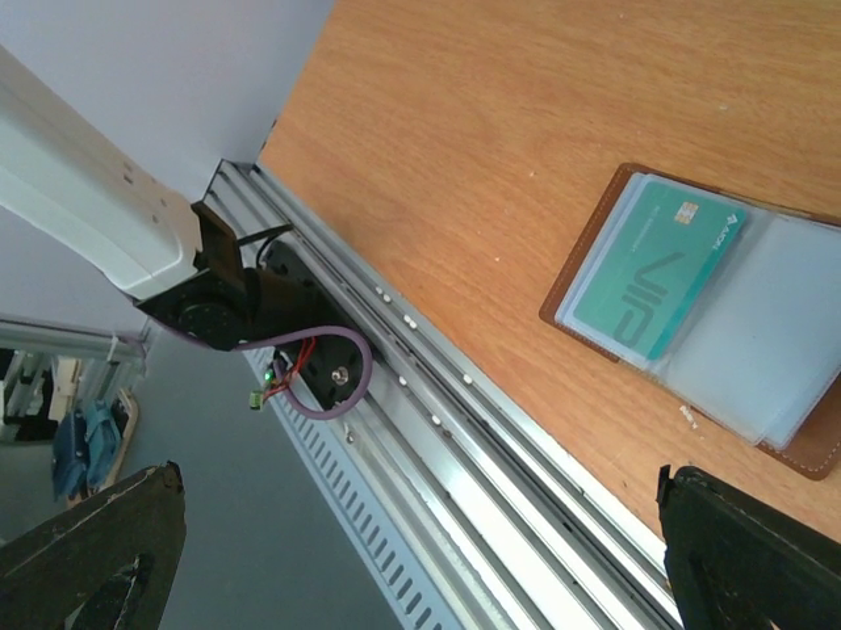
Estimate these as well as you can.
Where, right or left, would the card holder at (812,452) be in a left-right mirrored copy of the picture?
Left
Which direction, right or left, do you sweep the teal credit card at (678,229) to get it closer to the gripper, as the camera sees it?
Left
